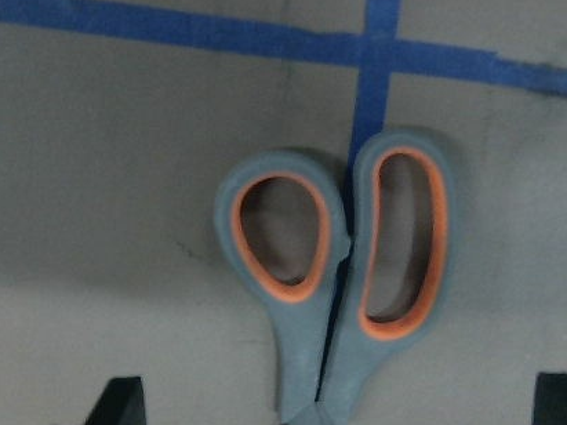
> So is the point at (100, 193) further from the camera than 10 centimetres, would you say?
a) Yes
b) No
a) Yes
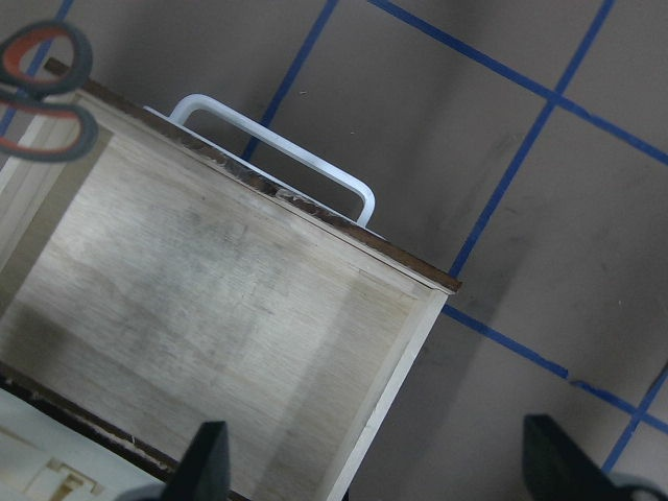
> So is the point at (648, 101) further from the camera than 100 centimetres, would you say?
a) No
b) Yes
a) No
